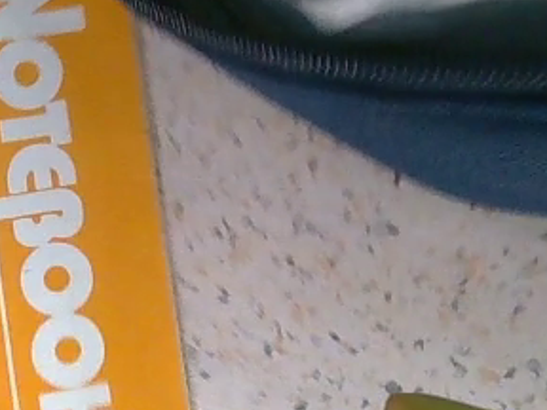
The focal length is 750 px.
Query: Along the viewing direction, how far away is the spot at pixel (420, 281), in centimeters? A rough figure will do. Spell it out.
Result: seventeen centimetres
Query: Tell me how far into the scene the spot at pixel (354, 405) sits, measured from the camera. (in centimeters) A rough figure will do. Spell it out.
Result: eighteen centimetres
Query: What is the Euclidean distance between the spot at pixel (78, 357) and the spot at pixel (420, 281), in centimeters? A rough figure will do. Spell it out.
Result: nine centimetres
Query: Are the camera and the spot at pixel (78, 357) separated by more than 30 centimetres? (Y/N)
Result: N
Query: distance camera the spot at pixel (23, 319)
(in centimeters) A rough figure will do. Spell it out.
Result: eighteen centimetres
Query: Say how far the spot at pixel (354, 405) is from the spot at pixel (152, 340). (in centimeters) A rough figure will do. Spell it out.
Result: five centimetres
